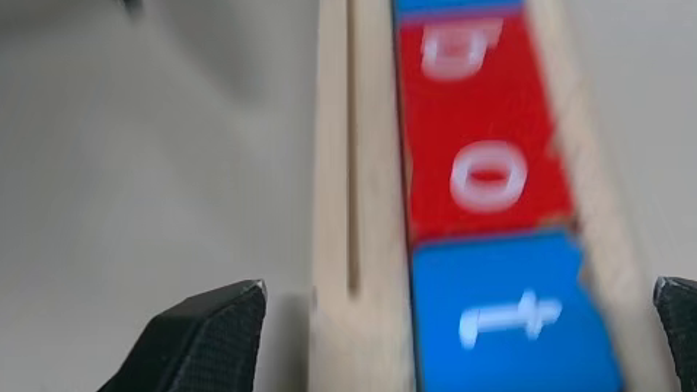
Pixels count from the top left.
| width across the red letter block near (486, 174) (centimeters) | 3.0 |
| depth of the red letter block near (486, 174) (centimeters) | 11.2 |
